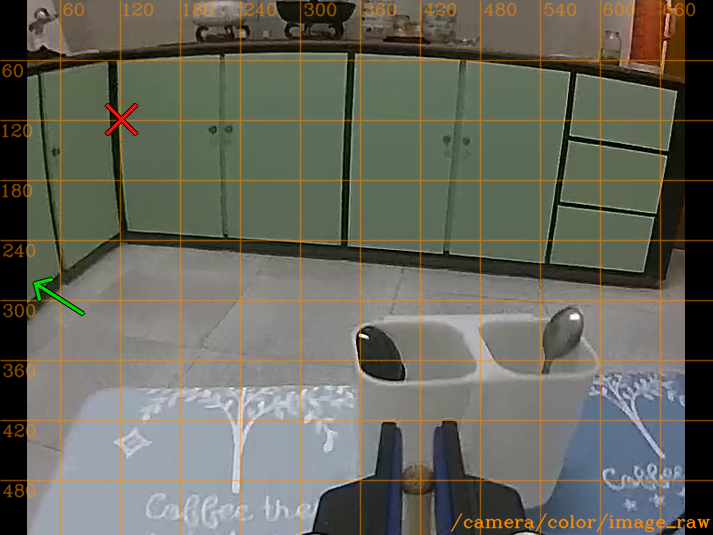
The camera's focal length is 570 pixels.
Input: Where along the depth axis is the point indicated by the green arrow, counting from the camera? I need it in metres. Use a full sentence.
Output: In camera coordinates, the point indicated by the green arrow has a depth of 1.64m.
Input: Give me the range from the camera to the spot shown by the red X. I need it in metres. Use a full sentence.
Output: In this image, the depth of the spot shown by the red X is roughly 2.02m.
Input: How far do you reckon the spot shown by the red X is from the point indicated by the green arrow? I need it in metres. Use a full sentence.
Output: The spot shown by the red X and the point indicated by the green arrow sit about 0.73m from each other.
